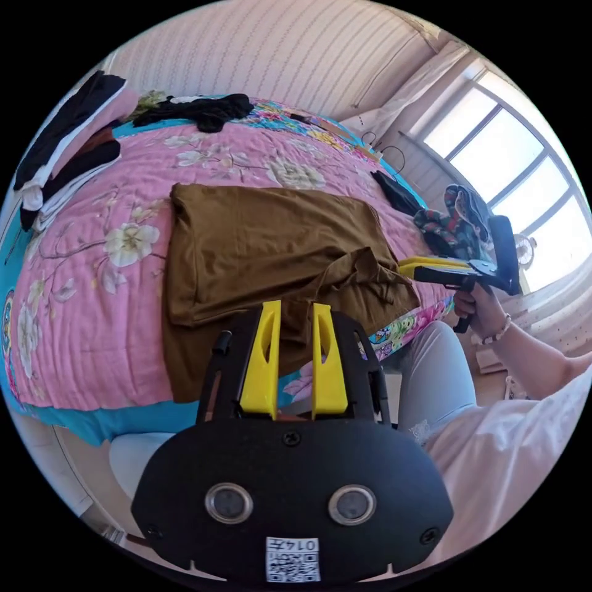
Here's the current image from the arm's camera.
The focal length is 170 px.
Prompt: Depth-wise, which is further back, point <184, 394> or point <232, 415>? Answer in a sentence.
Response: Out of point <184, 394> and point <232, 415>, the one further from the camera is point <184, 394>.

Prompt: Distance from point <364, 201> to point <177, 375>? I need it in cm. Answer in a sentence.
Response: From point <177, 375> to point <364, 201> it is 50.0 centimeters.

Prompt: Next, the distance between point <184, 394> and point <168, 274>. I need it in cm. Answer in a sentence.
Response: A straight line from point <184, 394> to point <168, 274> would be 14.2 centimeters long.

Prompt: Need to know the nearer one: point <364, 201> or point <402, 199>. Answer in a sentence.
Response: Between point <364, 201> and point <402, 199>, the one that comes first in depth is point <364, 201>.

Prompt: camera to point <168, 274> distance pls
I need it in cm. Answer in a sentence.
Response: Point <168, 274> appears at a camera distance of 17.4 centimeters.

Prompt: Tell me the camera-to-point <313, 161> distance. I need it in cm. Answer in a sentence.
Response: Point <313, 161> lies at roughly 45.5 centimeters from the camera.

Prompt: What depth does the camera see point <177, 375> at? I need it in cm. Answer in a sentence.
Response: Seen from the camera, point <177, 375> lies at a depth of 15.2 centimeters.

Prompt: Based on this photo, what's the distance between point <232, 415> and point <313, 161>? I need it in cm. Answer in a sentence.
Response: The 3D distance between point <232, 415> and point <313, 161> comes to 64.3 centimeters.

